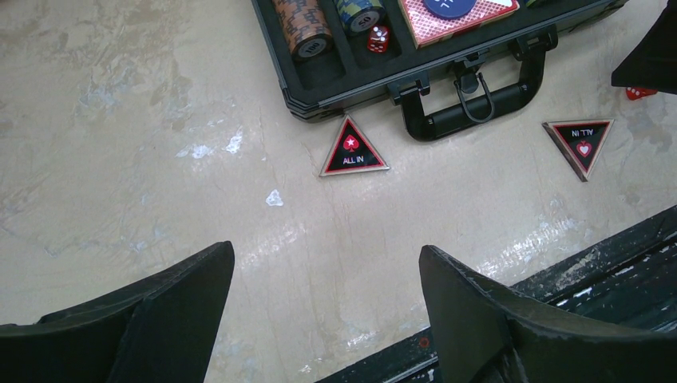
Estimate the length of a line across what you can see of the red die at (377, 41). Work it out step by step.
Physical span: about 2.2 cm
Edge pixels: (375, 52), (381, 26)
Span in pixels = sqrt((381 - 375)^2 + (52 - 26)^2) = 27 px
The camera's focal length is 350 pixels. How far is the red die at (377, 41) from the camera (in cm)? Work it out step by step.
Depth = focal length * physical span / span in pixels = 350 * 2.2 / 27 = 28.5 cm
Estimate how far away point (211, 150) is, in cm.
35.1
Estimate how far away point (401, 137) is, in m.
0.347
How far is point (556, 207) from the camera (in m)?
0.340
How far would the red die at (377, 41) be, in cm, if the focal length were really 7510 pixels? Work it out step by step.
Depth = focal length * physical span / span in pixels = 7510 * 2.2 / 27 = 611.9 cm
